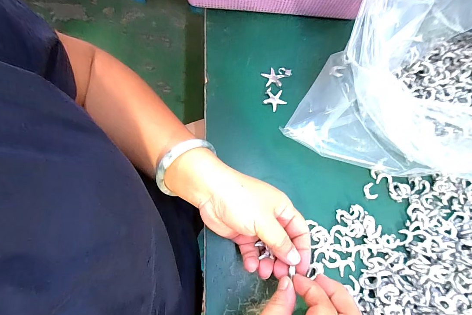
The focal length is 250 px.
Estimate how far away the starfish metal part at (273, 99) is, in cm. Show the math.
Opposite edges: (263, 103), (282, 90)
Actual span ≈ 2.9 cm
Span in the image = √((282 - 263)² + (103 - 90)²) = 23 px
Distance from the camera = focal length × actual span / span in the image = 250 × 2.9 / 23 = 31.5 cm
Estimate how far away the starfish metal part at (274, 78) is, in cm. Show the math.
Opposite edges: (260, 75), (284, 75)
Actual span ≈ 3.1 cm
Span in the image = 284 - 260 = 24 px
Distance from the camera = focal length × actual span / span in the image = 250 × 3.1 / 24 = 32.3 cm
